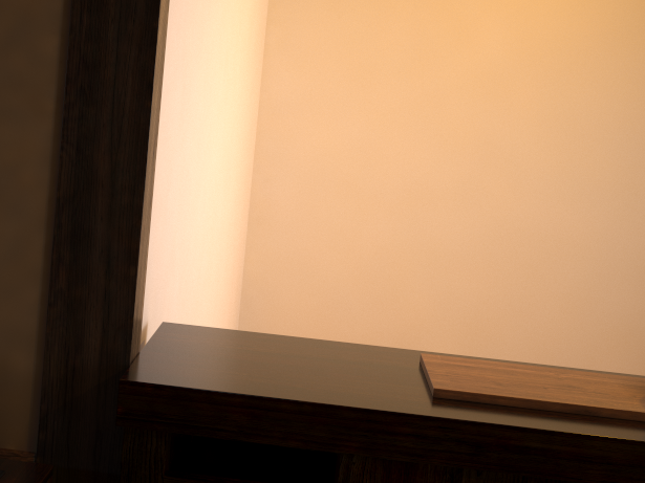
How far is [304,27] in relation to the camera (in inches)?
208

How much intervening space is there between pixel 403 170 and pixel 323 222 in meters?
0.55

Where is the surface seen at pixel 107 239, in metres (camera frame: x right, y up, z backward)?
(-0.44, 0.00, -1.89)

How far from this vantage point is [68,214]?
1.88 metres

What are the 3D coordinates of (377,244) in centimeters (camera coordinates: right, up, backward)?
(31, -2, -547)

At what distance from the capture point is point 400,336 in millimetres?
5557

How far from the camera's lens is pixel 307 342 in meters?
2.27

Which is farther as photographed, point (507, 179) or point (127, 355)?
point (507, 179)

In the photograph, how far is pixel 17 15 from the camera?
1837 millimetres

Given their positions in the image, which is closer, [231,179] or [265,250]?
[231,179]

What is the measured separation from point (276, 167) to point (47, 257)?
3.55 m

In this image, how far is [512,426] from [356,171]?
3.66 meters

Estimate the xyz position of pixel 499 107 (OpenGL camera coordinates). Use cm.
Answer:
(101, 77, -536)

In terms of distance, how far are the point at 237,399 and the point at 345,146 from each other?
3676 mm

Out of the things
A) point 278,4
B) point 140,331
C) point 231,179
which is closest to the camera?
point 140,331

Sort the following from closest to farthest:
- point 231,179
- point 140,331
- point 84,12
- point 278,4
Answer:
point 84,12
point 140,331
point 231,179
point 278,4

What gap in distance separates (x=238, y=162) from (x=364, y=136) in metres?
1.19

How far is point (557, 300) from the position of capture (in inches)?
217

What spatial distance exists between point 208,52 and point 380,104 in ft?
8.45

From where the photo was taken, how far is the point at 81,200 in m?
1.88

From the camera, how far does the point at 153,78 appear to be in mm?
1841

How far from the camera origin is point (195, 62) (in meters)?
2.63
